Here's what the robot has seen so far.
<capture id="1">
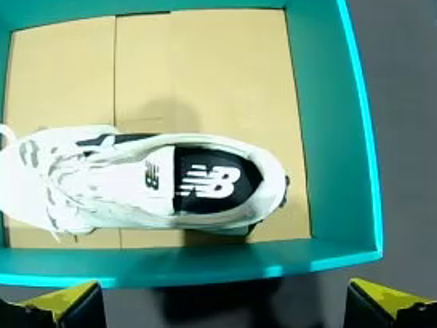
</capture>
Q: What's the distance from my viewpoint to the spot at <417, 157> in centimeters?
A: 40.4 cm, roughly.
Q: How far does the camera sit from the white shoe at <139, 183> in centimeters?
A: The depth is 25.4 cm.
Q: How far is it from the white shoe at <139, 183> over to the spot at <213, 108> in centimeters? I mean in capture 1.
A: The distance is about 15.2 cm.
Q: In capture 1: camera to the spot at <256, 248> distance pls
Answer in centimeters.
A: The camera is 31.1 cm from the spot at <256, 248>.
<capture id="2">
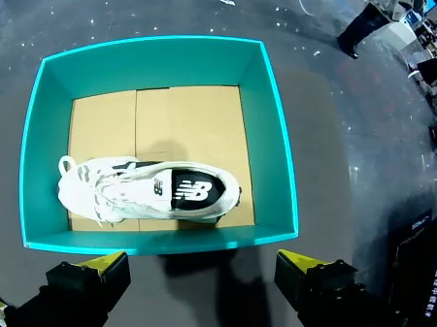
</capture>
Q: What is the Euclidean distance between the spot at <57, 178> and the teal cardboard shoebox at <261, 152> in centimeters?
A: 35.6 cm
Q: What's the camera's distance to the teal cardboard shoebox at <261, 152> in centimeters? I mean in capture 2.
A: Around 33.4 cm.
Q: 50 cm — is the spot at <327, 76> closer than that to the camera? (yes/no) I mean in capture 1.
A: Yes.
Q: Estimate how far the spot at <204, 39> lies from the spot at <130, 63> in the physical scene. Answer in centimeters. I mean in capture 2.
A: About 12.8 cm apart.
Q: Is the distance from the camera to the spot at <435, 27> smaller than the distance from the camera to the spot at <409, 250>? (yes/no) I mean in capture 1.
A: No.
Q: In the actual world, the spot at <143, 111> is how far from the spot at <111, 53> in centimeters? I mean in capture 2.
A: Looks like 13.4 cm.
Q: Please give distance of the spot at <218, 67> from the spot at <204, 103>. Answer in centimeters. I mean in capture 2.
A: That's roughly 7.9 cm.
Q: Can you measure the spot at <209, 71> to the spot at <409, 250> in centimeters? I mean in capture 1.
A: 34.1 cm
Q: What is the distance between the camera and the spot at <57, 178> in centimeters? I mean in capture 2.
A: I'd say 27.9 cm.
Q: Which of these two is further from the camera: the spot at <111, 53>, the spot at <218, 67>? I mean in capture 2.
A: Looks like the spot at <218, 67>.
